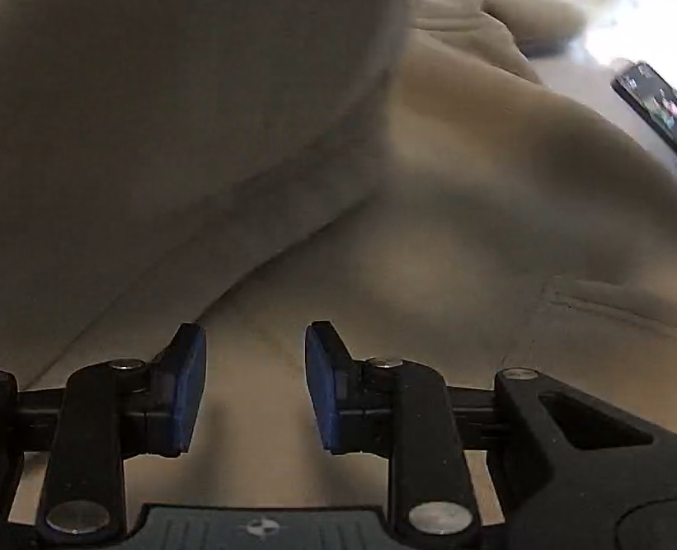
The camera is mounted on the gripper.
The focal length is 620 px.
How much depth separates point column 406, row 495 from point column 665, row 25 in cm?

45.9

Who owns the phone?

Can't tell from the photo.

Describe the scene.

A black gripper with two blue-padded fingers is open at the bottom of the view, over beige or tan fabric. The fabric fills most of the picture, with a large shadowed fold on the left and a seam on the right. A dark phone lies on a pale, brightly lit surface at the upper right.

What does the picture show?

An open black gripper with blue finger pads is over rumpled beige fabric, with a phone at the upper right.

